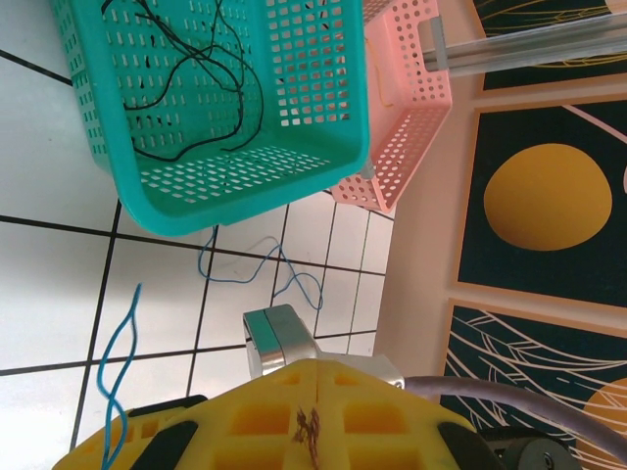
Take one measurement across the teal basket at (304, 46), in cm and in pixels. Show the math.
Physical size ~ 24.3 cm
Opposite edges: (83, 117), (366, 117)
Apparent size = 366 - 83 = 283 px
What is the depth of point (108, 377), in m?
0.309
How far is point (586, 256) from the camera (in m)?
0.579
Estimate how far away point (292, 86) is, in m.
0.400
